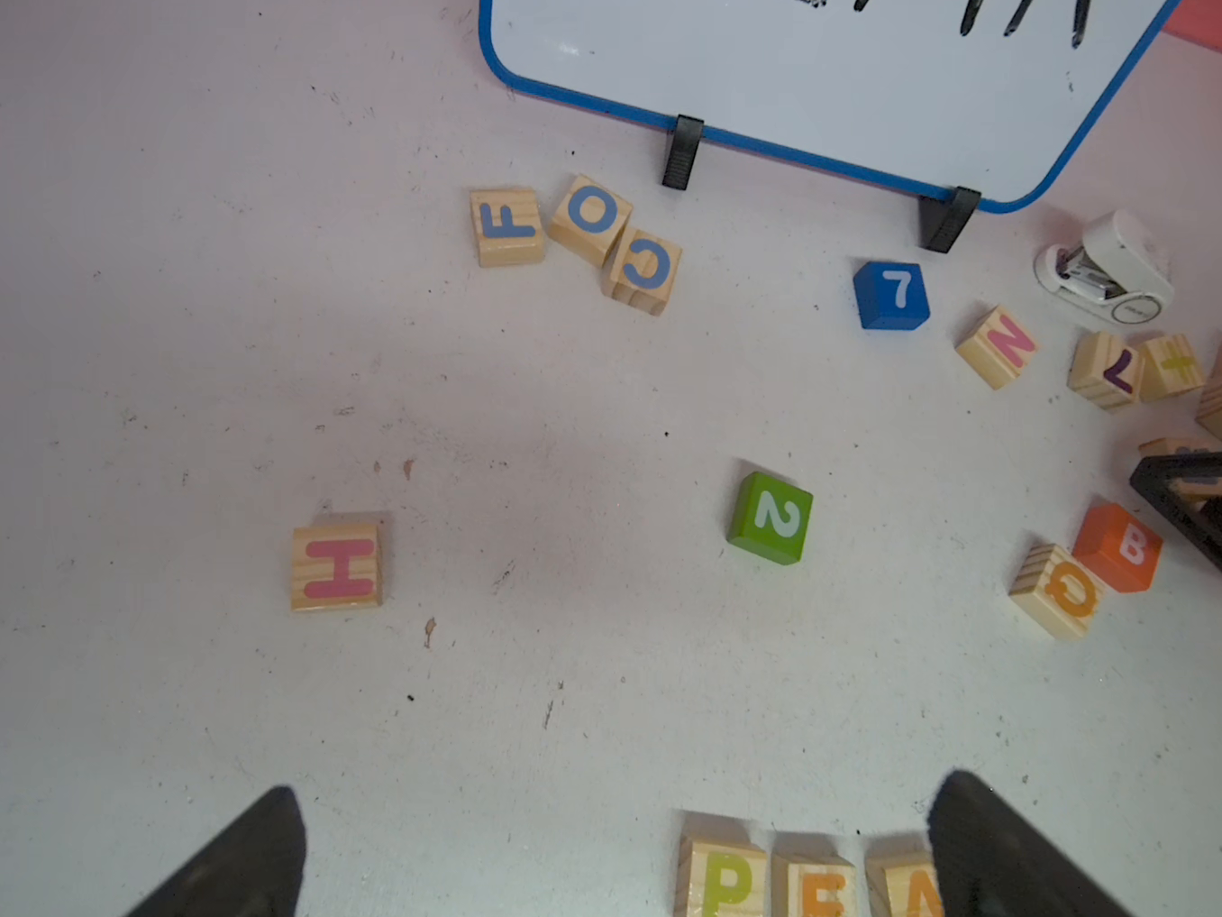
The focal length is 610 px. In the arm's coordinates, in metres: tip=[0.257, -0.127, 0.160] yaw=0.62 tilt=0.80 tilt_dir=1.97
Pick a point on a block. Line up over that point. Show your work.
Block: pixel (335, 554)
Spot straight below the gripper: (506, 740)
Offset right in the image ≈ -0.067 m
Offset up in the image ≈ 0.063 m
Image right, in the arm's axes = (cos(yaw), sin(yaw)) = (cos(0.62), sin(0.62)) = (0.814, 0.581)
Image up, in the arm's axes = (-sin(yaw), cos(yaw)) = (-0.581, 0.814)
Move = offset right × image right + offset up × image up = -0.067 × (0.814, 0.581) + 0.063 × (-0.581, 0.814) = (-0.091, 0.012) m
Goal = tip + move = (0.257, -0.127) + (-0.091, 0.012) = (0.166, -0.115) m
Distance to move = √((-0.091)² + 0.012²) = 0.092 m
Lined up before moving (within 0.02 m)? 0.092 ≥ 0.02, so no
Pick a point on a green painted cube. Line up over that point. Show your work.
Green painted cube: pixel (768, 525)
Spot straight below the gripper: (506, 740)
Offset right in the image ≈ 0.108 m
Offset up in the image ≈ 0.080 m
Image right, in the arm's axes = (cos(yaw), sin(yaw)) = (cos(0.62), sin(0.62)) = (0.814, 0.581)
Image up, in the arm's axes = (-sin(yaw), cos(yaw)) = (-0.581, 0.814)
Move = offset right × image right + offset up × image up = 0.108 × (0.814, 0.581) + 0.080 × (-0.581, 0.814) = (0.041, 0.128) m
Goal = tip + move = (0.257, -0.127) + (0.041, 0.128) = (0.298, 0.001) m
Distance to move = √(0.041² + 0.128²) = 0.134 m
Lined up before moving (within 0.02 m)? 0.134 ≥ 0.02, so no
